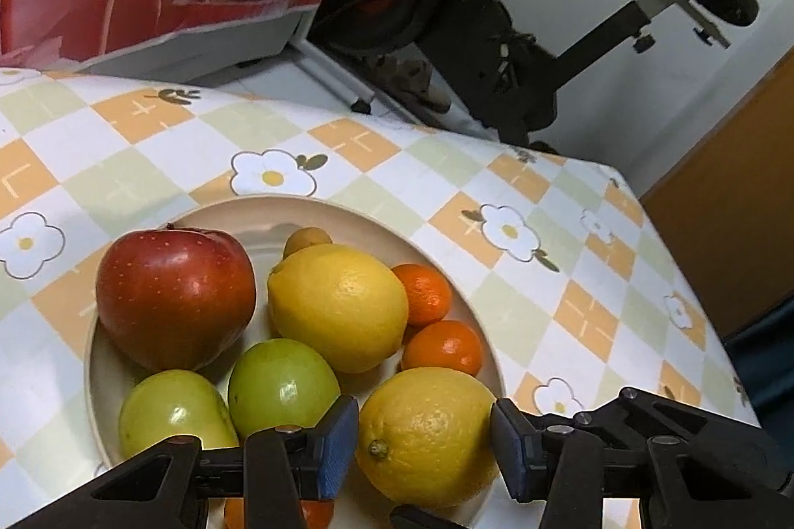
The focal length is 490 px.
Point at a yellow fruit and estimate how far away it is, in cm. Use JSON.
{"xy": [423, 448], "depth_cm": 14.6}
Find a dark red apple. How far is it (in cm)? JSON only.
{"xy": [173, 292], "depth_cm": 15.7}
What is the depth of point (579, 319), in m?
0.354
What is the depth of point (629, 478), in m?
0.095
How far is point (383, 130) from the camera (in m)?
0.382
